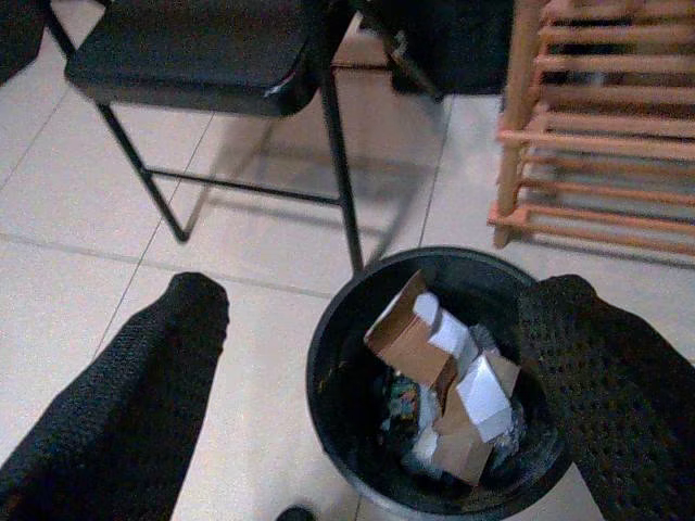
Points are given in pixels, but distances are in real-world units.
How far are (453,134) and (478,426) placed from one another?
1.732 feet

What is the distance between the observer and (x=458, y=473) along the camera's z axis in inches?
20.22

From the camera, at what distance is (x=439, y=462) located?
1.724 ft

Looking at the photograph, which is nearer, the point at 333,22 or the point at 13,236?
the point at 333,22

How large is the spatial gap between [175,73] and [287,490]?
57.7 centimetres

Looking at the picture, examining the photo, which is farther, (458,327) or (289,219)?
(289,219)

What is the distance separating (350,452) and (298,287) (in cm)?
36.4

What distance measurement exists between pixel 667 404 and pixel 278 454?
66.4cm

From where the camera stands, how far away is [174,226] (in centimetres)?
85.4

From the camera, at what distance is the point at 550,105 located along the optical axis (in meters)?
0.501

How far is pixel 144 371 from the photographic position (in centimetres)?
6.5

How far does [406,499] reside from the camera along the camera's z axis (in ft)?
1.338

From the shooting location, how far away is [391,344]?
507mm

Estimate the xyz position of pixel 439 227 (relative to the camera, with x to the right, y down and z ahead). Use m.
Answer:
(0.160, -0.052, 0.748)

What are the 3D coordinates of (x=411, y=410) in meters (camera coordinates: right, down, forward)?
(0.085, 0.199, 0.567)

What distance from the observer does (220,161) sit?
0.949m

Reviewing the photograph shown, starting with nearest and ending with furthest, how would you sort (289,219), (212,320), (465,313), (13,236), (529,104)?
1. (212,320)
2. (529,104)
3. (465,313)
4. (289,219)
5. (13,236)

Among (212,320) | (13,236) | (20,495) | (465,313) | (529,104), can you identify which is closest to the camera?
(20,495)

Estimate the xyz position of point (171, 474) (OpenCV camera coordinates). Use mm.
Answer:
(-28, 34, 69)

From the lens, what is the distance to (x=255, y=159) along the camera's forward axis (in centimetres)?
92.4

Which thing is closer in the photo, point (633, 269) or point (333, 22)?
point (333, 22)

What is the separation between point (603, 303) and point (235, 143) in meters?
0.958

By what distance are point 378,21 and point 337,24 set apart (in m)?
0.100
